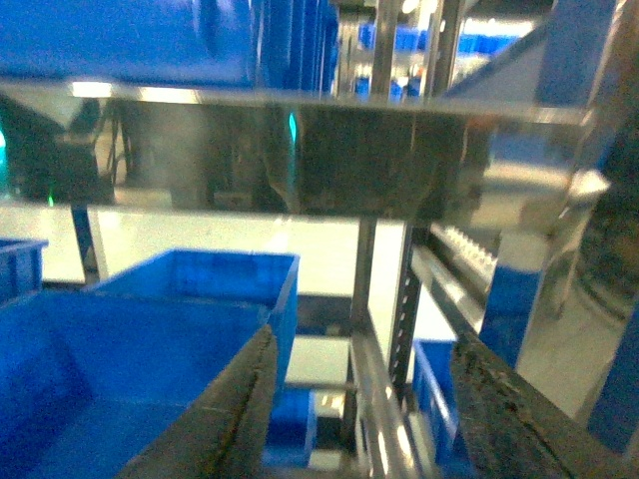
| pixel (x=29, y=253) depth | 94.2 cm |
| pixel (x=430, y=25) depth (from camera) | 76.1 cm |
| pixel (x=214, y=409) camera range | 7.0 cm |
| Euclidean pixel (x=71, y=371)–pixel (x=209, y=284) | 43.0 cm |
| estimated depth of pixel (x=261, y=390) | 8.3 cm |
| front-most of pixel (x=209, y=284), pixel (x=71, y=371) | pixel (x=71, y=371) |
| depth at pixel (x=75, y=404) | 56.4 cm |
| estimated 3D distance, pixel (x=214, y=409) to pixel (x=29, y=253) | 110.8 cm |
